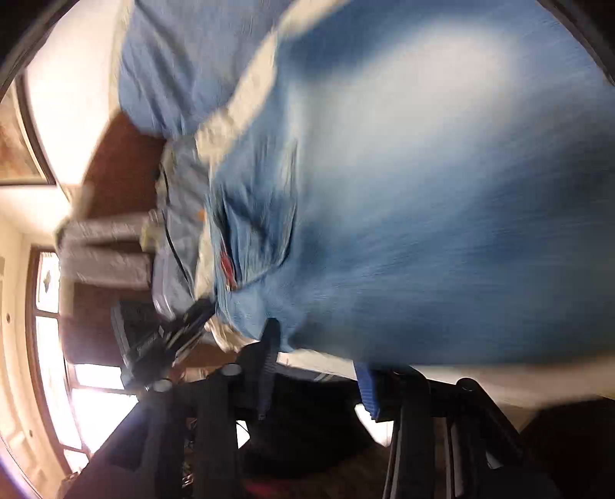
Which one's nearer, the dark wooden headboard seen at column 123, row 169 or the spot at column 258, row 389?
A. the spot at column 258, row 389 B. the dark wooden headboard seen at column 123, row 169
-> A.
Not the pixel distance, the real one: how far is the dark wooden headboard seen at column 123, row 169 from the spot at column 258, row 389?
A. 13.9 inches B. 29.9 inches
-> B.
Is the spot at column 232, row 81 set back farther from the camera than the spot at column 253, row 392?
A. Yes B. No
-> A.
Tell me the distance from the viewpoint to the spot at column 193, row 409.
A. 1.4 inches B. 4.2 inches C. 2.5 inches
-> C.
